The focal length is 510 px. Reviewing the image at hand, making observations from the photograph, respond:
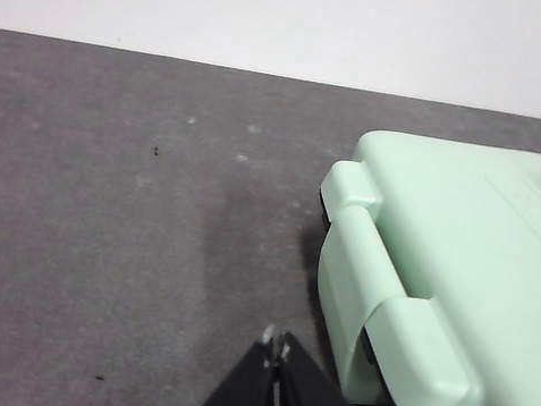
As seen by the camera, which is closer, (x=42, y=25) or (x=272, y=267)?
(x=272, y=267)

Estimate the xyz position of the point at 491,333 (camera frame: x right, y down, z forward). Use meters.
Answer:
(0.082, 0.049, 0.188)

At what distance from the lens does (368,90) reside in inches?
28.80

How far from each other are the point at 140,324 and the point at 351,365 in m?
0.114

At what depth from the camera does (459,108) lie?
74.4 cm

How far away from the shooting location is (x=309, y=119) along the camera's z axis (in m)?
0.587

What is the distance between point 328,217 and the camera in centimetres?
30.2

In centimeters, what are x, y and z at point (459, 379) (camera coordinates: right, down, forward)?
(6.6, 6.2, 17.7)

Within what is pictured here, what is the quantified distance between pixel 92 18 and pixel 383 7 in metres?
0.363

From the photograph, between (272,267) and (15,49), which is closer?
(272,267)

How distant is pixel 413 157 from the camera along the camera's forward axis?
32.0cm

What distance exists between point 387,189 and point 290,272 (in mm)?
93

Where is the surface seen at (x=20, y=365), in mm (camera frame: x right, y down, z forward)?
(-115, 76, 238)

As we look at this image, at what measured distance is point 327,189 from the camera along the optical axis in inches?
12.31

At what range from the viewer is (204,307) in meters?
0.295

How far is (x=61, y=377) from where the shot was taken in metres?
0.237

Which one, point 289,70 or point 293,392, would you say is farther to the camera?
point 289,70

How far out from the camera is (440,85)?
741 millimetres

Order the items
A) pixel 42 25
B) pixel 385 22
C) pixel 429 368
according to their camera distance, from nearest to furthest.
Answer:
pixel 429 368
pixel 42 25
pixel 385 22

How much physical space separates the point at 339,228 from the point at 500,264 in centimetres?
8.1

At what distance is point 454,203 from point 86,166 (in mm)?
274

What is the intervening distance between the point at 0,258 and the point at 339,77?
532 millimetres

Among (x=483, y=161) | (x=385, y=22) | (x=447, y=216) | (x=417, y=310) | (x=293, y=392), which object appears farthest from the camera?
(x=385, y=22)
